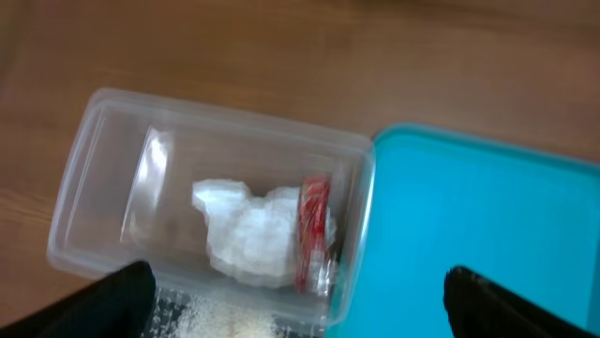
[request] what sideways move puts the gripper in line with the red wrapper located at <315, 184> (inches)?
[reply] 0.7 in to the right.
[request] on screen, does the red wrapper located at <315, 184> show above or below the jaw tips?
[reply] In the picture, the red wrapper located at <315, 184> is above the jaw tips.
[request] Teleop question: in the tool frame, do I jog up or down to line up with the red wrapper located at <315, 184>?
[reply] The gripper should go down.
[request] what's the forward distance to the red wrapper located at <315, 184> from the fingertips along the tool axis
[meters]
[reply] Roughly 0.260 m ahead of the tips.
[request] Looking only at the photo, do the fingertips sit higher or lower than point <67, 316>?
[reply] The fingertips are higher in the photo.
